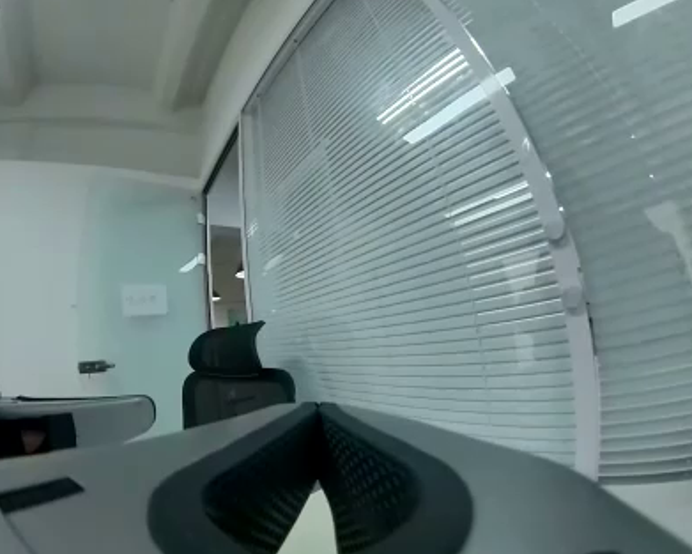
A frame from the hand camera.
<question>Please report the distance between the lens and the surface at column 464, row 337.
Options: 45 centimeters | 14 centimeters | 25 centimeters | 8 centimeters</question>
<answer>45 centimeters</answer>
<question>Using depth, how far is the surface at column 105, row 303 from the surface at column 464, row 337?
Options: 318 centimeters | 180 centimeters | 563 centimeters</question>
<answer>180 centimeters</answer>
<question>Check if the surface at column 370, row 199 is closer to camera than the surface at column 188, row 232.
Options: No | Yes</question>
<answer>Yes</answer>
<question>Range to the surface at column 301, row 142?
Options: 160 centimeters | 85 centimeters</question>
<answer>85 centimeters</answer>
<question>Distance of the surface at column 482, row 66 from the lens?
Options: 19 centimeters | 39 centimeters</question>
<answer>39 centimeters</answer>
